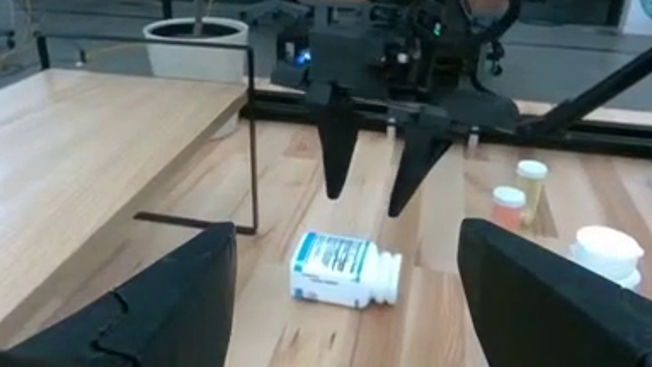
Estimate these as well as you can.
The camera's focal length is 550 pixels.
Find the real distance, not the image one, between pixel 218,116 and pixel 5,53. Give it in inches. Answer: Roughly 151.5 in in a straight line.
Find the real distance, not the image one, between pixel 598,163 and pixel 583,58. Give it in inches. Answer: Roughly 141.2 in in a straight line.
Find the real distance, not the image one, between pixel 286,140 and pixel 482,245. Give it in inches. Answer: Roughly 25.4 in in a straight line.
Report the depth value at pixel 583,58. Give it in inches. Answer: It's 152.4 in away.
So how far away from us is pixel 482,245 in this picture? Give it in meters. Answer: 0.097 m.
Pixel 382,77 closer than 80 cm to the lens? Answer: yes
